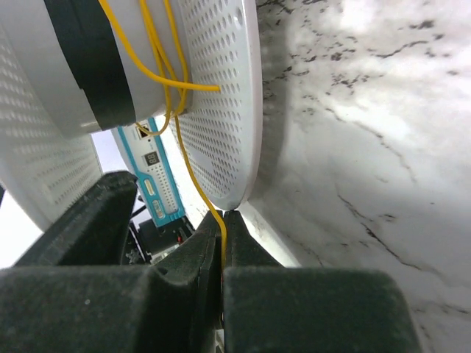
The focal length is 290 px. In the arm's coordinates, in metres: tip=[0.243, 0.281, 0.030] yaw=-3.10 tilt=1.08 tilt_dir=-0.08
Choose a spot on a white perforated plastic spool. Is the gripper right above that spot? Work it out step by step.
White perforated plastic spool: at (221, 125)
Going straight down, the gripper lands at: (255, 203)
Offset right in the image ≈ -0.006 m
Offset up in the image ≈ 0.051 m
Image right, in the arm's axes = (cos(yaw), sin(yaw)) = (cos(-3.10), sin(-3.10)) = (-0.999, -0.042)
Image up, in the arm's axes = (-sin(yaw), cos(yaw)) = (0.042, -0.999)
Move = offset right · image right + offset up · image up = -0.006 · (-0.999, -0.042) + 0.051 · (0.042, -0.999) = (0.008, -0.051) m
New position = tip + move = (0.243, 0.281) + (0.008, -0.051) = (0.251, 0.230) m
Length of the move = √(0.008² + (-0.051)²) = 0.052 m
Lined up (within 0.02 m)? 0.052 ≥ 0.02, so no
